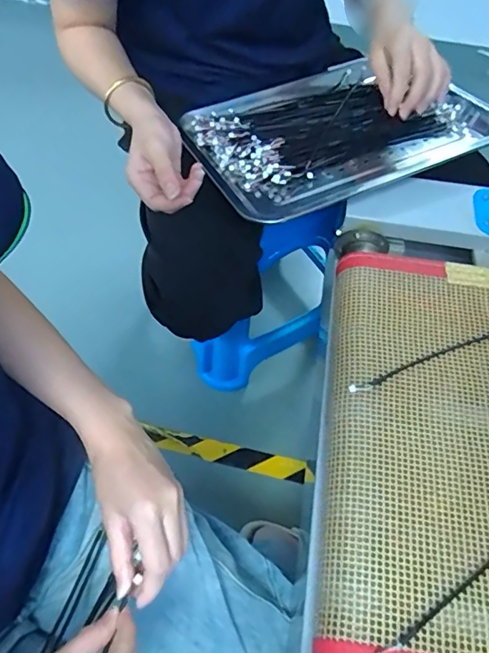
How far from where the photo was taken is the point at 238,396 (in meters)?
1.132

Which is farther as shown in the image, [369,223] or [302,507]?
[302,507]

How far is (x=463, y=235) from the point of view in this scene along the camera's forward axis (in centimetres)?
57.7

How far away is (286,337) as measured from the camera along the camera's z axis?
1.081m

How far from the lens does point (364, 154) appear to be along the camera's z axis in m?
0.630

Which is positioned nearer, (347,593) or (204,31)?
(347,593)

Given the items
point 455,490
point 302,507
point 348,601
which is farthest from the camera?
point 302,507

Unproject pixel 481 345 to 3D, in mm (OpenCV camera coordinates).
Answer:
(241, 19, 503)

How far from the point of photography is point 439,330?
51.2 centimetres

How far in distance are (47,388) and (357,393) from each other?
276 millimetres

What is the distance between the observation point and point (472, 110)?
66.8 cm

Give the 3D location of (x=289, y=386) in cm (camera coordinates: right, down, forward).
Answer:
(10.3, 13.5, 113.2)

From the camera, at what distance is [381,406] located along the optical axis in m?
0.473

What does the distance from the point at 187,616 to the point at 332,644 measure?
0.526 ft

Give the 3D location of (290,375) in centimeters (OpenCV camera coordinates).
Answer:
(10.6, 11.2, 114.4)

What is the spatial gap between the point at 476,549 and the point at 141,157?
1.608ft

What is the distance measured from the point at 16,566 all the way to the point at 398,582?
295 mm

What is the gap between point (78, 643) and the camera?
331 millimetres

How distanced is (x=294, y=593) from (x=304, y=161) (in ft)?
1.670

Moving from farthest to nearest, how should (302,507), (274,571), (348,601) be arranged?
(302,507) → (274,571) → (348,601)

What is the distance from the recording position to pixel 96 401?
40.3 cm

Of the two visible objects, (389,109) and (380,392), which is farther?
(389,109)

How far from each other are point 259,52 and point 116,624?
0.673m
